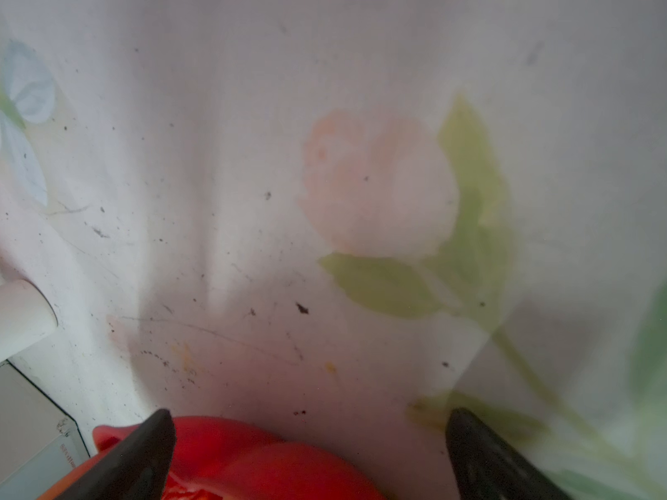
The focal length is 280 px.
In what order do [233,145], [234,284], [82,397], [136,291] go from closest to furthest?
[233,145], [234,284], [136,291], [82,397]

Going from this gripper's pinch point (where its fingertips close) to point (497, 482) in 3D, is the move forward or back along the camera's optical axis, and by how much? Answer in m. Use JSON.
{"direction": "back", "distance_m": 0.020}

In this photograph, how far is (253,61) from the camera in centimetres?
7.8

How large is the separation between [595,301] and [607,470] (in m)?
0.05

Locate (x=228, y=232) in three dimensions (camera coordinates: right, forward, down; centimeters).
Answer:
(-4.1, 10.6, -0.6)

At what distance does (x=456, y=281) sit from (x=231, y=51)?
8.8 centimetres

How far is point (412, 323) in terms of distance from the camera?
0.299 ft

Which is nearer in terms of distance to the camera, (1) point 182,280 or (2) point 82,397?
(1) point 182,280

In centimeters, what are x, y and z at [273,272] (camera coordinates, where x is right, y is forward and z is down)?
(-2.3, 10.5, 0.8)

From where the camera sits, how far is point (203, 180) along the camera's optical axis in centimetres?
10.0

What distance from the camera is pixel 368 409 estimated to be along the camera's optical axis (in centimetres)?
11.4

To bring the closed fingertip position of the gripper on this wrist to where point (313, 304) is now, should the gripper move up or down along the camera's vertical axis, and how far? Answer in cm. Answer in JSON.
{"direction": "up", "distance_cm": 3.5}

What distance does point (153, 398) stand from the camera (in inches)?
7.82

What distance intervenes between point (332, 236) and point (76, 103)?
12.0cm

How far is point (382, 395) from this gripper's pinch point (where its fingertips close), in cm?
3.0

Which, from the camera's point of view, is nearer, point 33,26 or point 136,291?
point 33,26

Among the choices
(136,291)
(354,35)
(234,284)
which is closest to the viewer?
(354,35)

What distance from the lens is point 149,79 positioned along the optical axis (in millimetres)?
93

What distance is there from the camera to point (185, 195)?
0.350 ft

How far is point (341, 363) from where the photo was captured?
11.0 centimetres

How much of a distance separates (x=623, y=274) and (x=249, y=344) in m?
0.12

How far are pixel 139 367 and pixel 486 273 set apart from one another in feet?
0.72

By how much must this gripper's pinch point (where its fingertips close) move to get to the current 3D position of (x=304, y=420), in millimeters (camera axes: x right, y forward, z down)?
(-7, 41, 24)

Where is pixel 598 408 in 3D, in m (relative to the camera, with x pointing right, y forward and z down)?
(0.071, 0.080, 0.040)

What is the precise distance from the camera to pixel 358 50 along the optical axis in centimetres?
6.9
